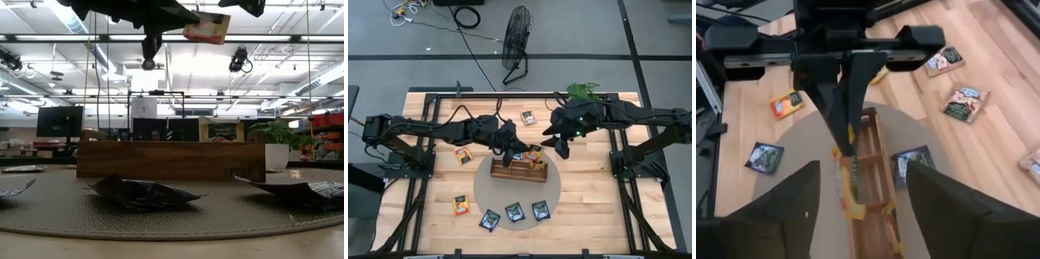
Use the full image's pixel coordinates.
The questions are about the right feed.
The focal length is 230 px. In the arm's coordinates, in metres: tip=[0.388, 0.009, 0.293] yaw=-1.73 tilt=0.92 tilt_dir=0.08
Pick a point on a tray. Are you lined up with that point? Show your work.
Tray: at (872, 155)
Spot straight below the gripper: (908, 235)
Error right in the image: about -0.040 m
Error up in the image: about 0.118 m
Image right, in the arm's axes = (cos(yaw), sin(yaw)) = (cos(-1.73), sin(-1.73)) = (-0.159, -0.987)
Image up, in the arm's axes = (-sin(yaw), cos(yaw)) = (0.987, -0.159)
Move = error right * image right + error up * image up = -0.040 * (-0.159, -0.987) + 0.118 * (0.987, -0.159) = (0.123, 0.021) m
Goal = tip + move = (0.388, 0.009) + (0.123, 0.021) = (0.511, 0.030) m
Length of the move = sqrt(0.123^2 + 0.021^2) = 0.125 m
Lined up (within 0.02 m)? 0.125 >= 0.02, so no
